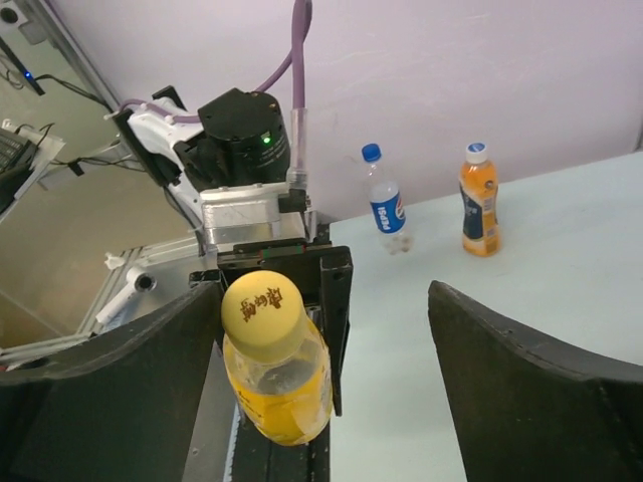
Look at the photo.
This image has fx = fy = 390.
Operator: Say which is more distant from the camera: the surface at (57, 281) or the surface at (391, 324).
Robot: surface at (57, 281)
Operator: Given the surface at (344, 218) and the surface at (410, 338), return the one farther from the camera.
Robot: surface at (344, 218)
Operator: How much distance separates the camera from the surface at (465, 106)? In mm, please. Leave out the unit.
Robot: 790
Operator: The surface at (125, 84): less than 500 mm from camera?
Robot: No.
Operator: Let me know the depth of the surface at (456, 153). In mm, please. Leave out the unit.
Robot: 861
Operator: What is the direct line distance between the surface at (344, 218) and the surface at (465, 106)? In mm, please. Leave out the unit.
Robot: 378
